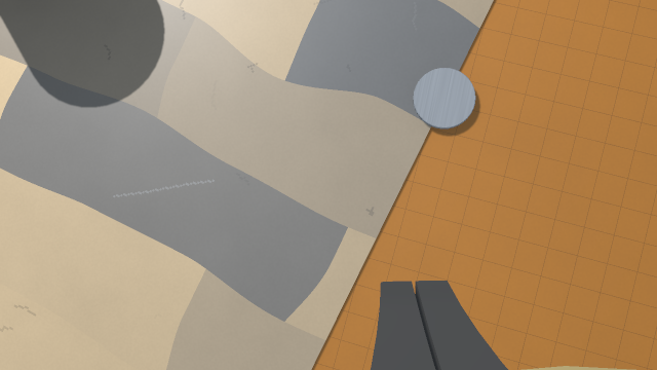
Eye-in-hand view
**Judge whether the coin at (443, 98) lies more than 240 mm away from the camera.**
No

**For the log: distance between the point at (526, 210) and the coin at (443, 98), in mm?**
~44 mm

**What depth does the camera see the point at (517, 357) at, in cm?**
~17.1 cm

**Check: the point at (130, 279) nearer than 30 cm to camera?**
Yes

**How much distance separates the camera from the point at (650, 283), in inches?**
~6.7 in

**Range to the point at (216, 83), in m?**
~0.186 m

